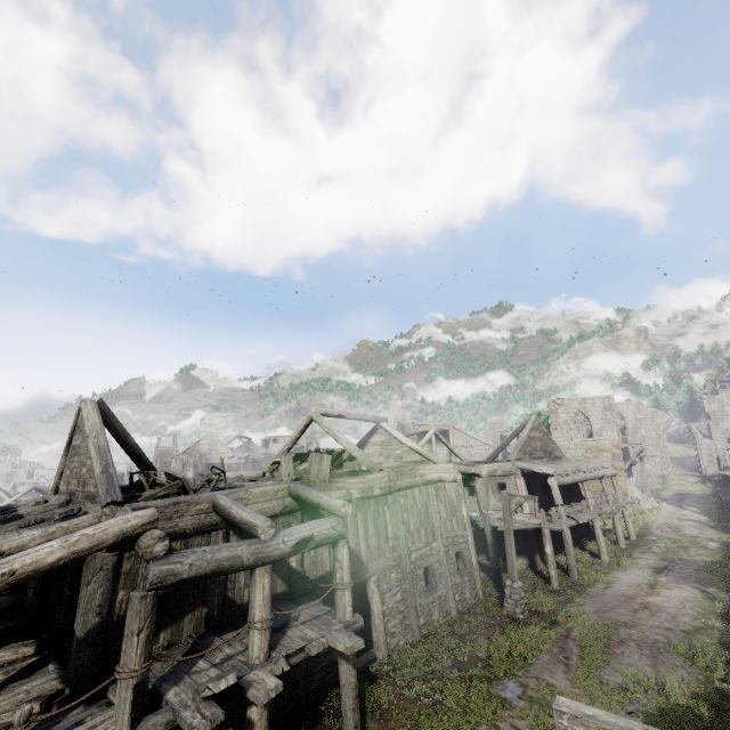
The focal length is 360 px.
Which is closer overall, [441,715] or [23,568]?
[23,568]

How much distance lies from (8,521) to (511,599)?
17298 mm

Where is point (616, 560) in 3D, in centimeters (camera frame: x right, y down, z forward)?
(1517, 1180, 2202)

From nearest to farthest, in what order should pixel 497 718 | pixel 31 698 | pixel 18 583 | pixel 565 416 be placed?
pixel 18 583 < pixel 31 698 < pixel 497 718 < pixel 565 416

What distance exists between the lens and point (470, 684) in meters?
10.1

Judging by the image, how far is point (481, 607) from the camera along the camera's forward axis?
51.4ft

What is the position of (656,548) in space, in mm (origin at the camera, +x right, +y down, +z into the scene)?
(18576, 11669, 23266)

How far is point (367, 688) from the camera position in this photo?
32.3 ft

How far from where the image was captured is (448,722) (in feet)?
28.5

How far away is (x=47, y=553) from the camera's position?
18.5 feet

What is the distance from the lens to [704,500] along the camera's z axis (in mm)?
37562

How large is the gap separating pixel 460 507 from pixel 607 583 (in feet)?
27.8

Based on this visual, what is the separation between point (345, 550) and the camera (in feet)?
30.3

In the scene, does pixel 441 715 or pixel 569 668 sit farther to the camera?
pixel 569 668

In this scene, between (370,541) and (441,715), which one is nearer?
(441,715)

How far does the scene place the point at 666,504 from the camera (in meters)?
36.4

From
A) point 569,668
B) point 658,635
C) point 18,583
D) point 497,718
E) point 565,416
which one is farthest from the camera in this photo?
point 565,416

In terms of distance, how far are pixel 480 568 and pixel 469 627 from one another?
25.8ft

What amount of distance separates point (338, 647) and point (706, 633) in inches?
567

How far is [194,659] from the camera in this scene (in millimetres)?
7469

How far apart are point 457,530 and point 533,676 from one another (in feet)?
20.2

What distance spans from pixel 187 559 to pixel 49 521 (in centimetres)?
474

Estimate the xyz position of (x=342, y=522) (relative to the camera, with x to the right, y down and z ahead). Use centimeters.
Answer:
(-57, 406, 939)
